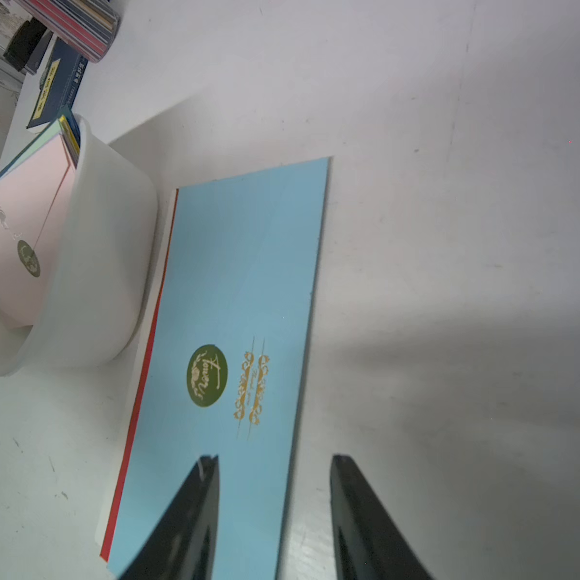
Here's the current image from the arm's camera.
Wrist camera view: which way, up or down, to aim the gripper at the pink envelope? Head up to aim at the pink envelope.
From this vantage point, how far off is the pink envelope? Its depth is about 10.4 inches.
